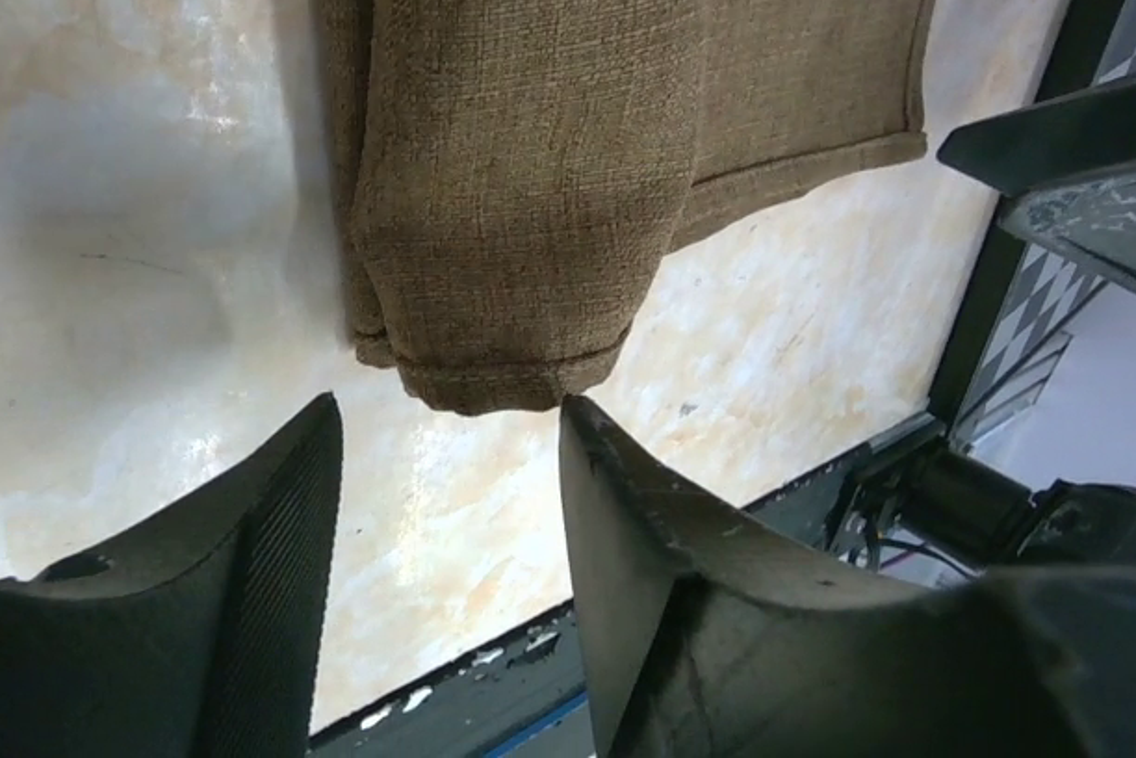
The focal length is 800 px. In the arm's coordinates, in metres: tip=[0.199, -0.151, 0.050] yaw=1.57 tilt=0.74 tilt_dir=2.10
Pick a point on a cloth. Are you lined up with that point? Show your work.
Cloth: pixel (626, 38)
Spot straight below the gripper: (398, 375)
Offset right in the picture ≈ 0.037 m
Offset up in the picture ≈ 0.064 m
Picture right, in the arm's axes = (cos(yaw), sin(yaw)) = (cos(1.57), sin(1.57)) = (0.001, 1.000)
Picture up, in the arm's axes = (-sin(yaw), cos(yaw)) = (-1.000, 0.001)
Move = offset right × picture right + offset up × picture up = 0.037 × (0.001, 1.000) + 0.064 × (-1.000, 0.001) = (-0.064, 0.037) m
Goal = tip + move = (0.199, -0.151) + (-0.064, 0.037) = (0.135, -0.114) m
Distance to move = √((-0.064)² + 0.037²) = 0.074 m
Lined up (within 0.02 m)? 0.074 ≥ 0.02, so no
